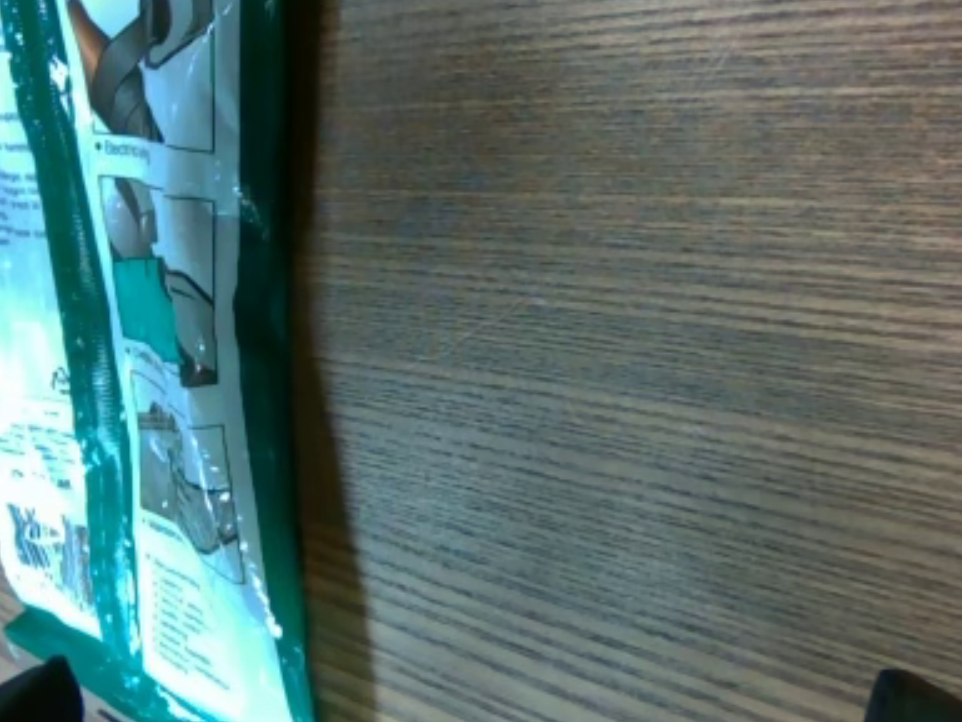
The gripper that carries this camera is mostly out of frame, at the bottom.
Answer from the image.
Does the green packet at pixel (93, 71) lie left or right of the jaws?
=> left
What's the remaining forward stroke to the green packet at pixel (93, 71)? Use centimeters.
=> 10.9 cm
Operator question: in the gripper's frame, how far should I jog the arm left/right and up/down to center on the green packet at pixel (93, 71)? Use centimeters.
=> left by 7.9 cm; up by 6.6 cm
